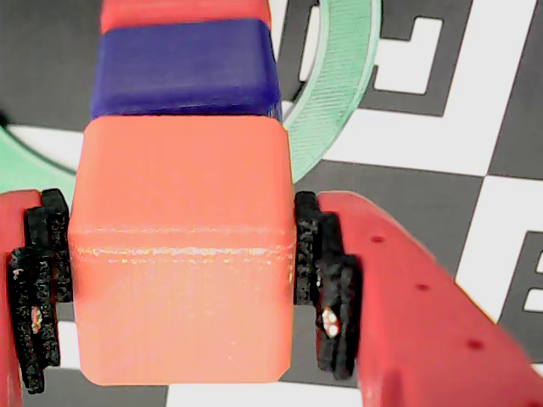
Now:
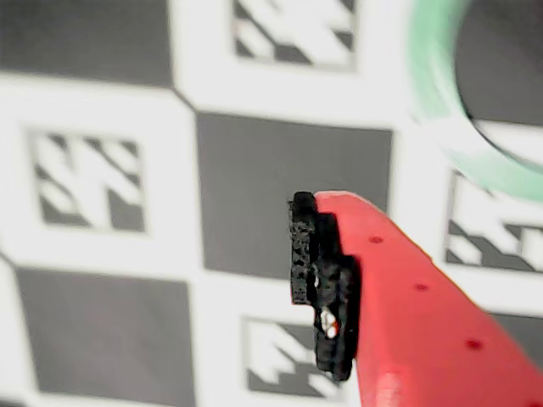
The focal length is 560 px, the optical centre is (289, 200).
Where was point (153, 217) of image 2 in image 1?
out of view
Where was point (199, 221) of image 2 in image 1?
out of view
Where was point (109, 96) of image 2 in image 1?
out of view
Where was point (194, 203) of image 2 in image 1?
out of view
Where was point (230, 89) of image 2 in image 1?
out of view
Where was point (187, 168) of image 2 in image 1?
out of view
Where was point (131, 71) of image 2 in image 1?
out of view
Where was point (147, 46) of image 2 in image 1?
out of view
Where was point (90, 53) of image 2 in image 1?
out of view
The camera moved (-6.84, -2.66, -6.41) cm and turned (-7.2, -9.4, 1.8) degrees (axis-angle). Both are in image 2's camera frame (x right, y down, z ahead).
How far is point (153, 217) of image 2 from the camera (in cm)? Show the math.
Same point in image 1: out of view, so can't triangulate
Depth by eye ≈ 18.4 cm
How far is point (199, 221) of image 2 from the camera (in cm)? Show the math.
Same point in image 1: out of view, so can't triangulate
Depth by eye ≈ 18.4 cm
